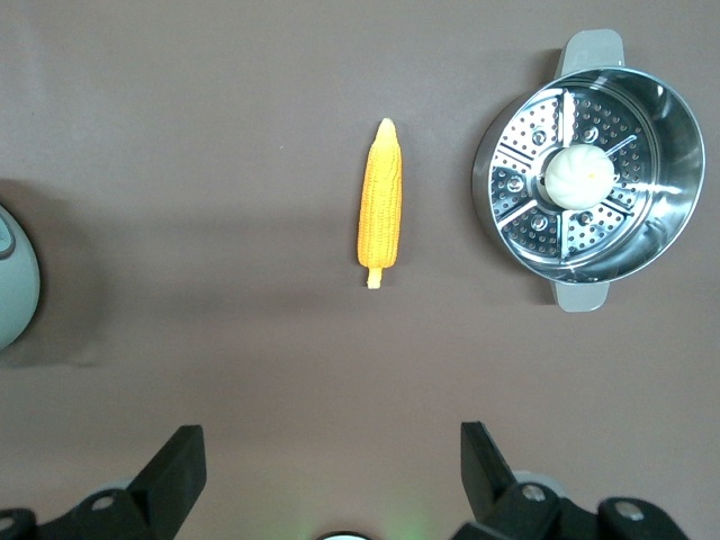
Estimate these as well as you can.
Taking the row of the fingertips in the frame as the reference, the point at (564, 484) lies below it.
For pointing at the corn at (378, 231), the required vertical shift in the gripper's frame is up.
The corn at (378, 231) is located 38.3 centimetres from the end effector's fingertips.
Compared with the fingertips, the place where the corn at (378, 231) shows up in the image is higher.
